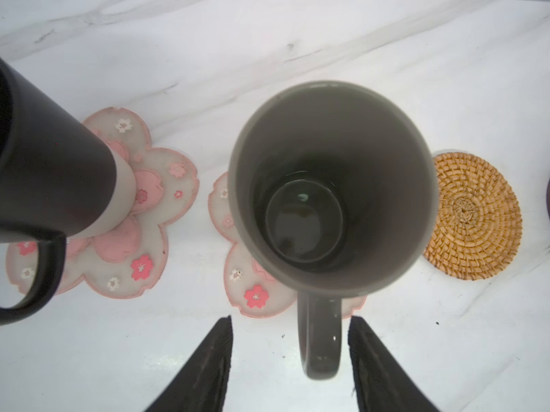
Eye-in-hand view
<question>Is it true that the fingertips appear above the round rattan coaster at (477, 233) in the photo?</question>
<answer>no</answer>
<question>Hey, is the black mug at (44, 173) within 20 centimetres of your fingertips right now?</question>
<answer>yes</answer>
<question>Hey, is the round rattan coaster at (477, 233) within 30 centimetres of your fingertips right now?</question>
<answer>yes</answer>
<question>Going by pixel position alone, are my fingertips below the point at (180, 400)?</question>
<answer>no</answer>
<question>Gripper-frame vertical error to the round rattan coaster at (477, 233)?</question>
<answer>2.5 centimetres down</answer>
